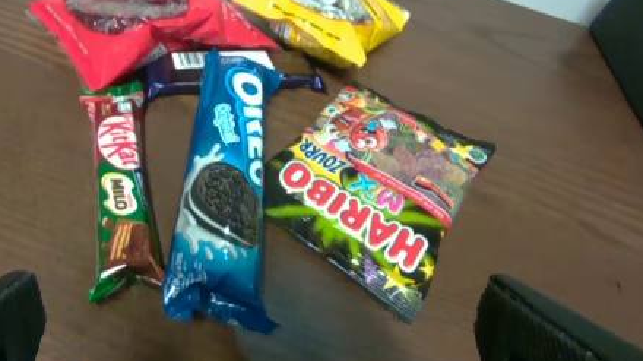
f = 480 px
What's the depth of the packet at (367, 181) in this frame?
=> 29.6 centimetres
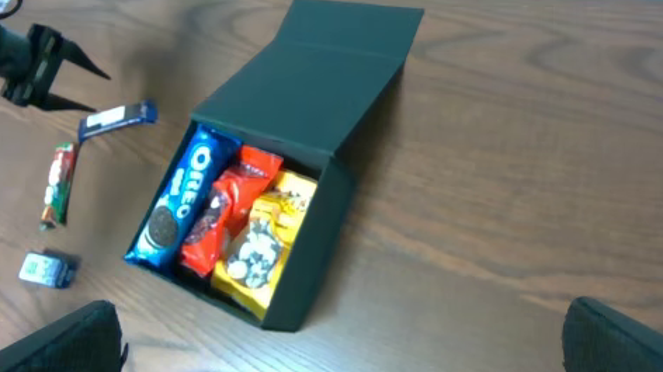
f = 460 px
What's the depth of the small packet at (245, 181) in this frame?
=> 51.6 centimetres
